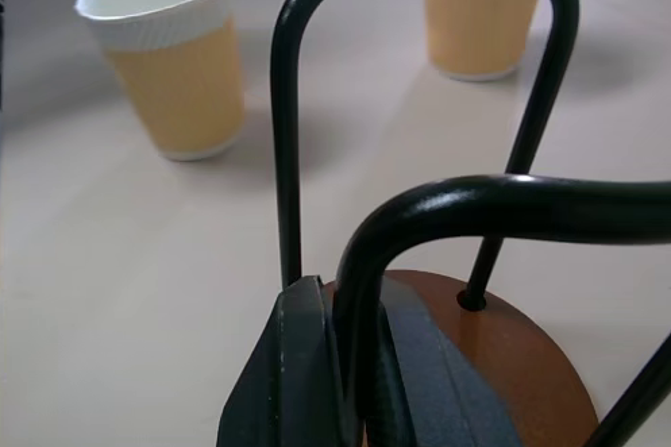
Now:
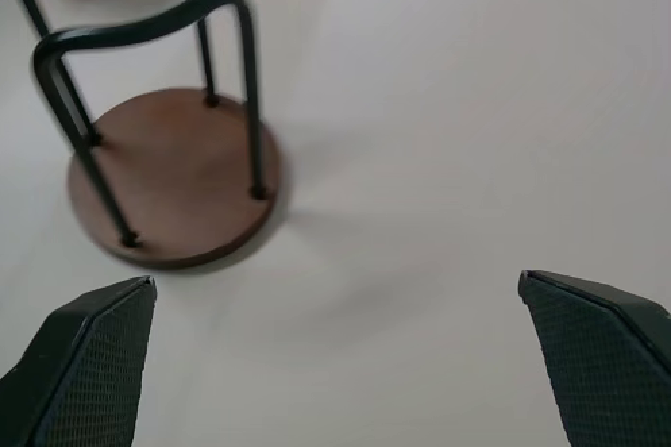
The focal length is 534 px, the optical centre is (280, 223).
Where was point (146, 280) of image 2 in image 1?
on the gripper
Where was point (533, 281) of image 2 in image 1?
on the gripper
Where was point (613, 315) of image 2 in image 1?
on the gripper
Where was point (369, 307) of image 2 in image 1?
out of view
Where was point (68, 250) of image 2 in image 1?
out of view
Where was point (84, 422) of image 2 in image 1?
on the gripper
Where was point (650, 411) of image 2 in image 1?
on the gripper
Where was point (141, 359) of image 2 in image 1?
on the gripper
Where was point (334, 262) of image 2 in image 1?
out of view
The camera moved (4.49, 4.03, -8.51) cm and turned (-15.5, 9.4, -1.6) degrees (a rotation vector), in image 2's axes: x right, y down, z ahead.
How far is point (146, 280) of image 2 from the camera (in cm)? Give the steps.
Match in image 1: it moves with the camera, so can't triangulate
Estimated depth ~ 10.2 cm
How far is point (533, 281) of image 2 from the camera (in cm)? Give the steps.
Match in image 1: it moves with the camera, so can't triangulate
Estimated depth ~ 10.0 cm
